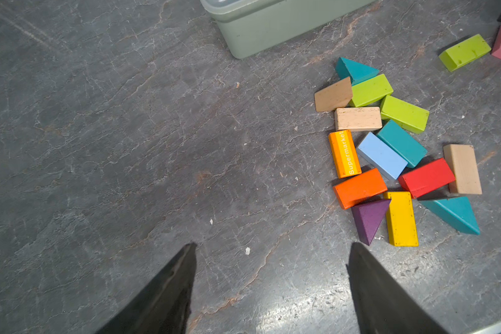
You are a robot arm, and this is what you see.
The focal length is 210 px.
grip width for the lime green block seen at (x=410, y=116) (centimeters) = 3.2
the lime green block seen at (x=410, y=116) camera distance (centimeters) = 28.6
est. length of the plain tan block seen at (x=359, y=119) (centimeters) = 6.3
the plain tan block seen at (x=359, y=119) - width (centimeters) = 3.1
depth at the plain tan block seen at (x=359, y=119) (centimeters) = 28.9
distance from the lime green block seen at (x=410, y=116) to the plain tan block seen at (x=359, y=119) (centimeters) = 7.0
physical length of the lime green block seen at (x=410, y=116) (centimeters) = 6.4
